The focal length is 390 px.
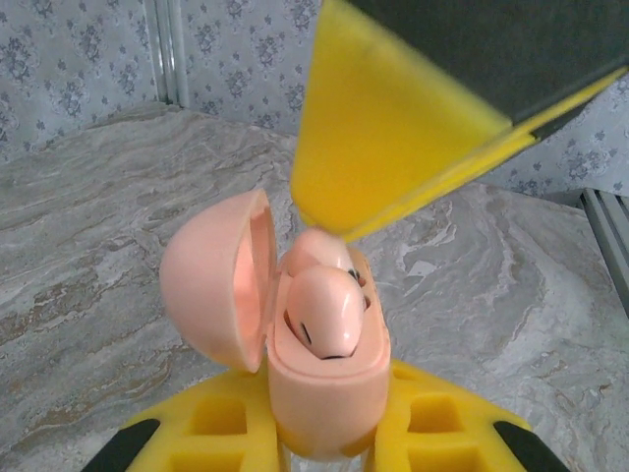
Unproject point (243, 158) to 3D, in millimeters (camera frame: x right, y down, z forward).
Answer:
(-105, -108, 535)

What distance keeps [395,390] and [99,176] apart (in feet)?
1.607

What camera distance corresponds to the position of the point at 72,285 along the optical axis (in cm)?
32.6

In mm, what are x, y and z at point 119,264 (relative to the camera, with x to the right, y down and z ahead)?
(-184, 25, 352)

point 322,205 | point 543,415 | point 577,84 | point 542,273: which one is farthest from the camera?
point 542,273

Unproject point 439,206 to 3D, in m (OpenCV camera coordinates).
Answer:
(0.155, -0.039, 0.495)

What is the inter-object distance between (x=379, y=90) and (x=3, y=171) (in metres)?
0.545

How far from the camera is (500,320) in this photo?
1.150 feet

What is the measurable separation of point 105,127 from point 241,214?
60.2 centimetres

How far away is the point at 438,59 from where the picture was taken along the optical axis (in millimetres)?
56

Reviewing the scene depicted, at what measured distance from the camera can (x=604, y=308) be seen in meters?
0.379

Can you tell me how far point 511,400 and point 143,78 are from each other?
28.14 inches

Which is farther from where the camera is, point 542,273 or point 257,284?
point 542,273

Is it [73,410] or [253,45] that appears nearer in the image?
[73,410]

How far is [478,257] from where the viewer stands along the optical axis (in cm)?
42.0

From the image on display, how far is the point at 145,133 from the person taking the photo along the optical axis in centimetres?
56.4

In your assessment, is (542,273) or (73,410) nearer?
(73,410)

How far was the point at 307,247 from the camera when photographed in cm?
7.8

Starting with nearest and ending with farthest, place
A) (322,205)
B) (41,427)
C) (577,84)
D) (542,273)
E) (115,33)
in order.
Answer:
(577,84), (322,205), (41,427), (542,273), (115,33)

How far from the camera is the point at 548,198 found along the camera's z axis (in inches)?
24.18

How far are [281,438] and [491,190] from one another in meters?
0.552

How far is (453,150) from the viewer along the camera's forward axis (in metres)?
0.058

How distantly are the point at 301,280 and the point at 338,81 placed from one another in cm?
3.3
